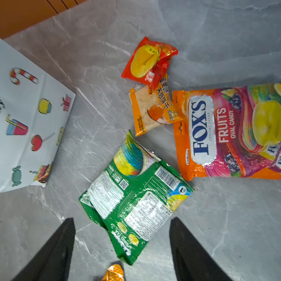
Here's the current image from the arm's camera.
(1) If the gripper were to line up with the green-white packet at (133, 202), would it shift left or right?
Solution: Right.
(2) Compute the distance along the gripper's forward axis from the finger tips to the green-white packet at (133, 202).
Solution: 11.3 cm.
